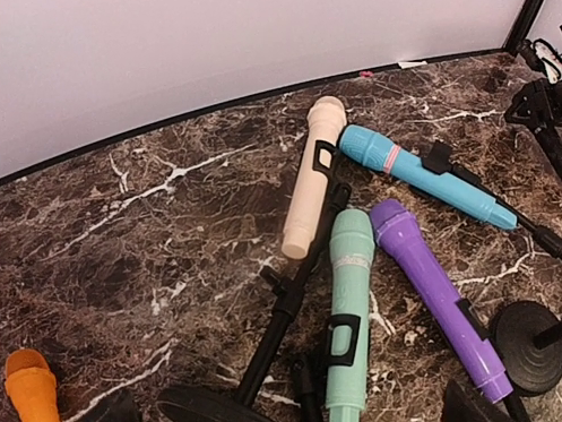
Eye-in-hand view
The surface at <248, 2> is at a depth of 17.4 inches.
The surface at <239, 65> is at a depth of 20.3 inches.
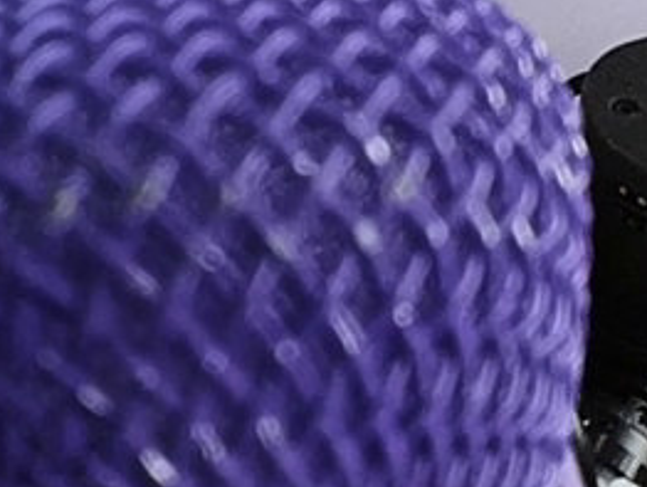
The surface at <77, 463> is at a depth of 1.7 inches.
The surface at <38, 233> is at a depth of 1.6 inches.
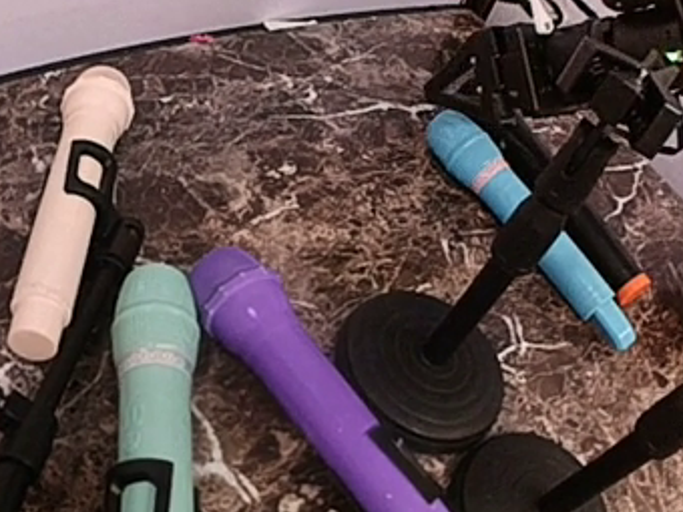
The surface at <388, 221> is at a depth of 19.8 inches.
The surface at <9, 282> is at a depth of 14.0 inches.
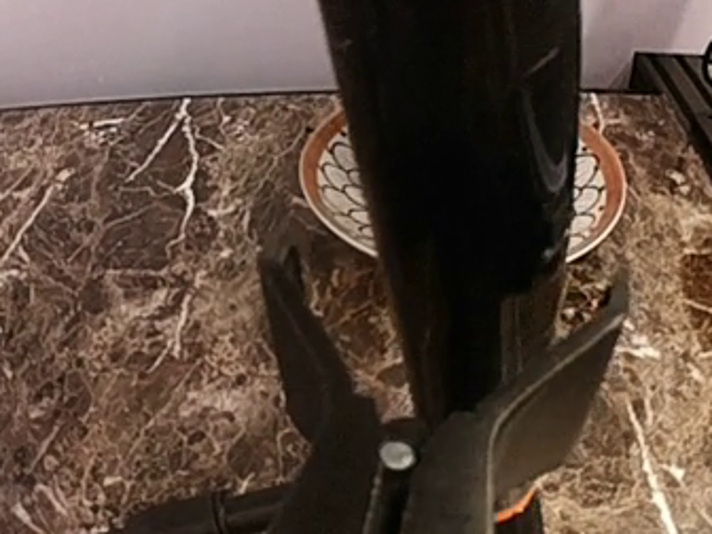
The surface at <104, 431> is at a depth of 14.0 inches.
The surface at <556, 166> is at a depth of 4.1 inches.
